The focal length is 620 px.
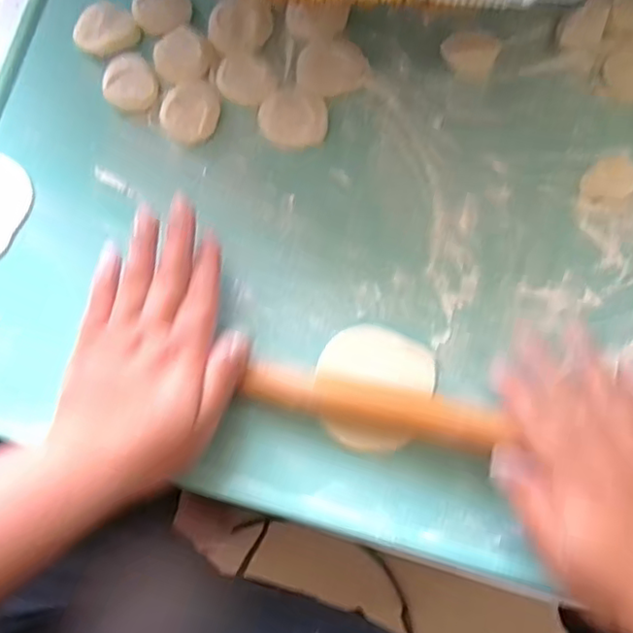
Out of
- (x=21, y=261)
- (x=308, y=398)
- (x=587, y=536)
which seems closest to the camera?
(x=587, y=536)

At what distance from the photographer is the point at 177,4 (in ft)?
1.315

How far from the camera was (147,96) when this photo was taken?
1.286 feet

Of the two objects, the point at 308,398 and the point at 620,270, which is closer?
the point at 308,398

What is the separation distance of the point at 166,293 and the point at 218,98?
13.7 cm

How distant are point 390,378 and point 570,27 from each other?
25.4 cm

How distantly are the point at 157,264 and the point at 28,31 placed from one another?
19.9 cm

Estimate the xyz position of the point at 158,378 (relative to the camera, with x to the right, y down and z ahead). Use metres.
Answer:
(-0.080, 0.031, 0.316)

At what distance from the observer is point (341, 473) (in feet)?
1.138

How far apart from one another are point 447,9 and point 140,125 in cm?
20.3

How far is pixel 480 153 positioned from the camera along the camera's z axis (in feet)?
1.270

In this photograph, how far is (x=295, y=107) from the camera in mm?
390

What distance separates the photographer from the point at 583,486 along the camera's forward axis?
29.3cm

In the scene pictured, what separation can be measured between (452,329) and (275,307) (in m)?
0.106

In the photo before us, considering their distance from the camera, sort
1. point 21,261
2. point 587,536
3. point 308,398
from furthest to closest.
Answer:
point 21,261
point 308,398
point 587,536

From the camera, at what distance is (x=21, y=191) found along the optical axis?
0.382 metres

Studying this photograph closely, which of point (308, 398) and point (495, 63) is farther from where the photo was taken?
point (495, 63)

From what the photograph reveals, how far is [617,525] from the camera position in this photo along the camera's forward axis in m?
0.284

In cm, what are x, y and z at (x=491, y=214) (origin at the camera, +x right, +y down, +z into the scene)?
(10.7, -6.3, 37.9)

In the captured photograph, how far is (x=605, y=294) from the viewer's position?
370 millimetres

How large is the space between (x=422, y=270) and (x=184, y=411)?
16.2 centimetres

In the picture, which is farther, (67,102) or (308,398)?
(67,102)

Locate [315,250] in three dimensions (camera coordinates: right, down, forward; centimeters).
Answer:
(-0.1, -4.0, 37.6)
